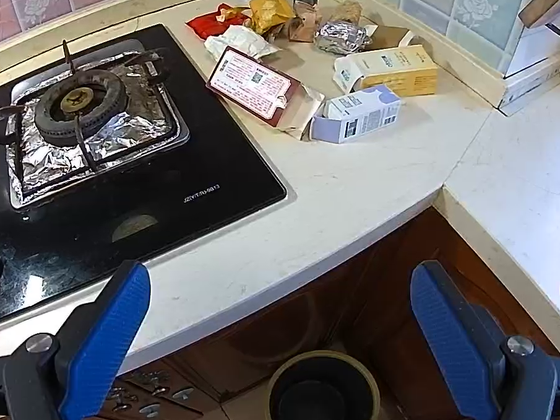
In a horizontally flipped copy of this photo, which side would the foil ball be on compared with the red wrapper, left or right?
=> Left.
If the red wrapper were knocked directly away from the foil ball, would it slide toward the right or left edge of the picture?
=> Left.
